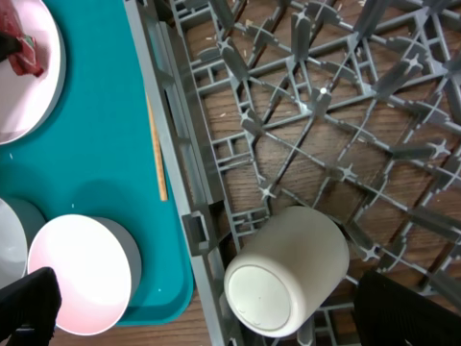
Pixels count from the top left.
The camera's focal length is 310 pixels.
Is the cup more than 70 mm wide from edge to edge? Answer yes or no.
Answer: No
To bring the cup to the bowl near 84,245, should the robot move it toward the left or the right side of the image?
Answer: Left
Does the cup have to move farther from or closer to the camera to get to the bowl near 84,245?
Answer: Farther
